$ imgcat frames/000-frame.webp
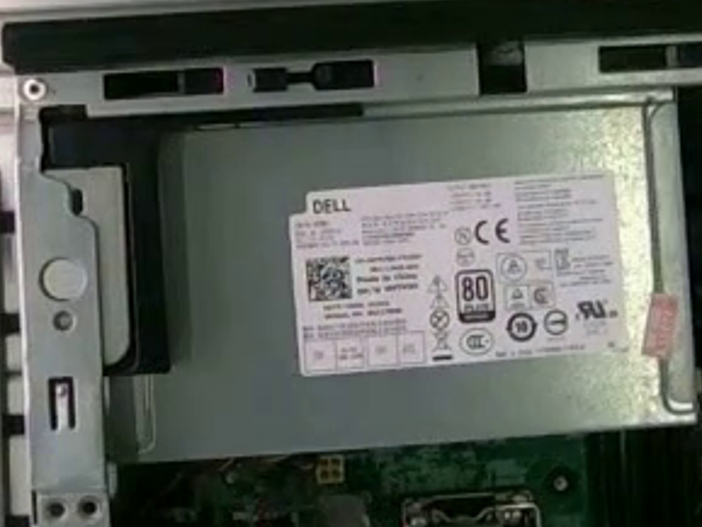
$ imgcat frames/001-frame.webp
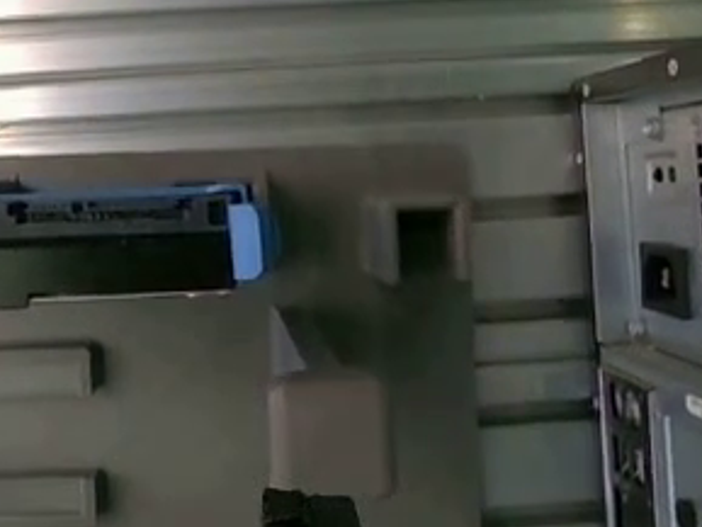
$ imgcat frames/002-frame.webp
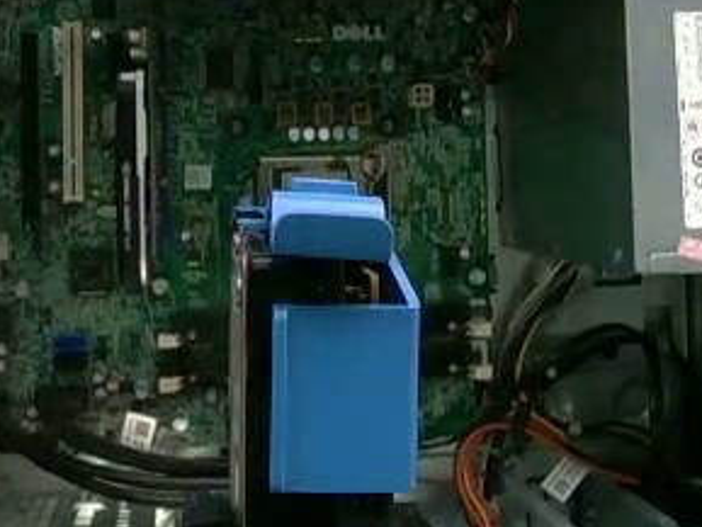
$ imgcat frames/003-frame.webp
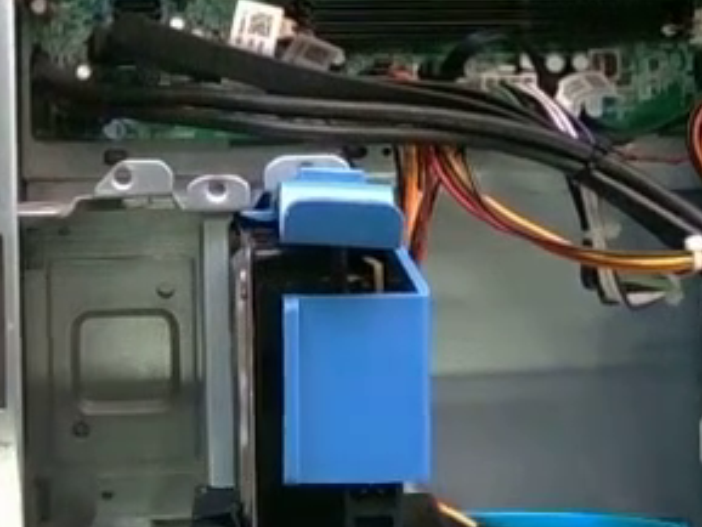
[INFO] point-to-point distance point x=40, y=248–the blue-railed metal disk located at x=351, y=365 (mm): 229
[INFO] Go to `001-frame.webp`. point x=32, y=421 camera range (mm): 352
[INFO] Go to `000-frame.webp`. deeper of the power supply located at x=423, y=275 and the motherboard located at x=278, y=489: motherboard
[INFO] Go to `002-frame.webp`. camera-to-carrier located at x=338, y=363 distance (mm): 128
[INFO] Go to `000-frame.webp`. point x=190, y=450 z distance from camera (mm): 224
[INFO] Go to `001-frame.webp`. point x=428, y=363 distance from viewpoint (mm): 374
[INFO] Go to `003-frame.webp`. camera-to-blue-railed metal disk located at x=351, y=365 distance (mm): 129
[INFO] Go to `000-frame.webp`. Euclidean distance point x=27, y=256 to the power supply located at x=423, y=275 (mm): 90
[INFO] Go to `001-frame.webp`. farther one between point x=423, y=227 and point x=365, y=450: point x=423, y=227
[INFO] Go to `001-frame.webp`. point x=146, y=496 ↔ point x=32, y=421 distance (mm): 51
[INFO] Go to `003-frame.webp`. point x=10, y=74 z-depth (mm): 171
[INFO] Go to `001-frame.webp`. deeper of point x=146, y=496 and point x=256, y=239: point x=146, y=496
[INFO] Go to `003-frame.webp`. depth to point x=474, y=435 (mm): 364
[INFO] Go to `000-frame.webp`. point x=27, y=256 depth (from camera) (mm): 202
